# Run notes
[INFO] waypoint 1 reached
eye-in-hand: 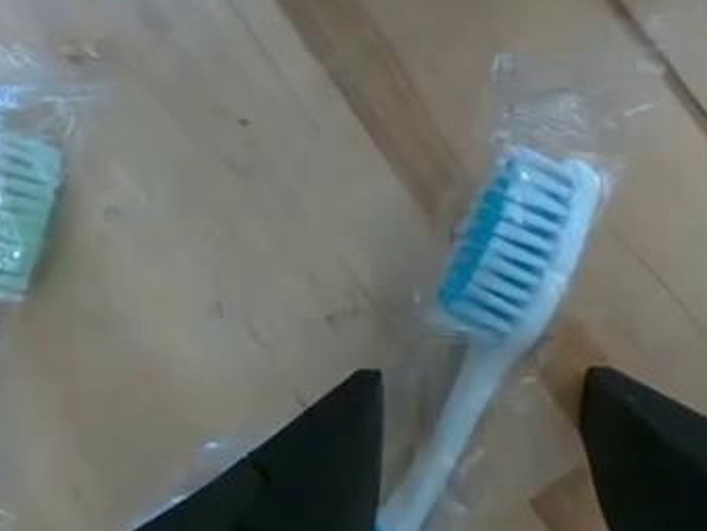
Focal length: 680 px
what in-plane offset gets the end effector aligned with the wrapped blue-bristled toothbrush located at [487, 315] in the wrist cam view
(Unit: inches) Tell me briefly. 0.1 inches left and 0.5 inches up, then it's aligned.
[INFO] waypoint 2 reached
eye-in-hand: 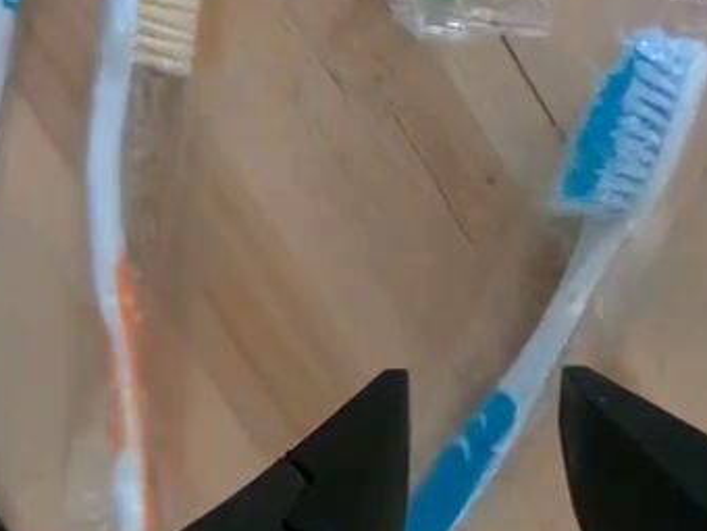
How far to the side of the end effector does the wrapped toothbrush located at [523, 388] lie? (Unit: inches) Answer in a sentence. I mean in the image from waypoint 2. I'd say 0.2 inches right.
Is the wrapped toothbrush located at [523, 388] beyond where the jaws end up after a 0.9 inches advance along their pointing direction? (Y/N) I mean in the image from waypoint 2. N
